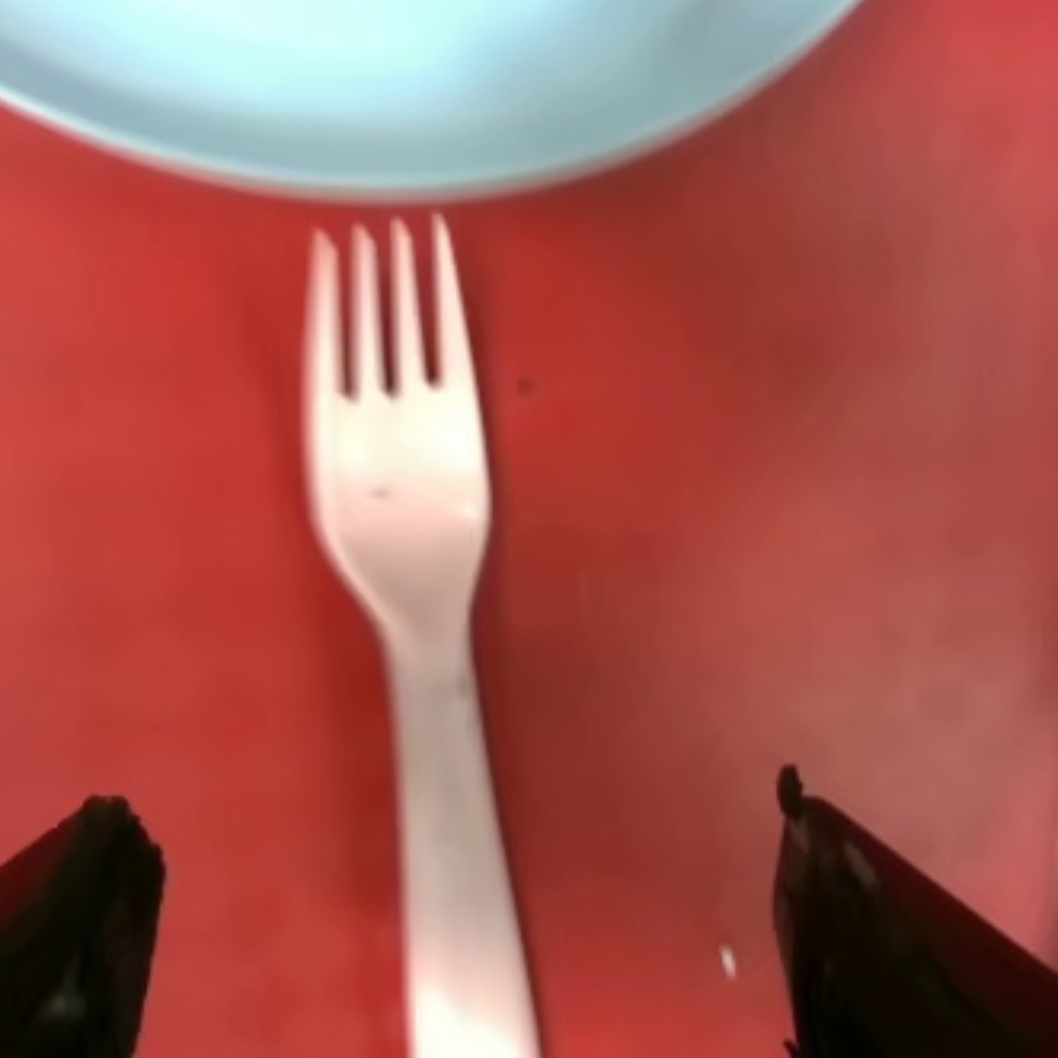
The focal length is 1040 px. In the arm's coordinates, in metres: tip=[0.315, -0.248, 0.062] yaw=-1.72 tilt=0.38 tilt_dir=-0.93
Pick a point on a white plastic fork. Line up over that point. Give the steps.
White plastic fork: at (397, 461)
Going straight down, the gripper lands at: (344, 624)
Gap right in the picture ≈ 0.007 m
Gap up in the picture ≈ 0.026 m
Picture right, in the arm's axes = (cos(yaw), sin(yaw)) = (cos(-1.72), sin(-1.72)) = (-0.149, -0.989)
Picture up, in the arm's axes = (-sin(yaw), cos(yaw)) = (0.989, -0.149)
Move = gap right × picture right + gap up × picture up = 0.007 × (-0.149, -0.989) + 0.026 × (0.989, -0.149) = (0.025, -0.011) m
New position = tip + move = (0.315, -0.248) + (0.025, -0.011) = (0.340, -0.259) m
Distance to move = √(0.025² + (-0.011)²) = 0.027 m
Lined up before moving (within 0.02 m)? 0.027 ≥ 0.02, so no
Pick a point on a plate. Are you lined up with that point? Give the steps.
Plate: at (350, 52)
Going straight down, the gripper lands at: (344, 624)
Gap right in the picture ≈ 0.000 m
Gap up in the picture ≈ 0.081 m
Picture right, in the arm's axes = (cos(yaw), sin(yaw)) = (cos(-1.72), sin(-1.72)) = (-0.149, -0.989)
Picture up, in the arm's axes = (-sin(yaw), cos(yaw)) = (0.989, -0.149)
Move = gap right × picture right + gap up × picture up = 0.000 × (-0.149, -0.989) + 0.081 × (0.989, -0.149) = (0.080, -0.012) m
New position = tip + move = (0.315, -0.248) + (0.080, -0.012) = (0.395, -0.260) m
Distance to move = √(0.080² + (-0.012)²) = 0.081 m
Lined up (within 0.02 m)? 0.081 ≥ 0.02, so no
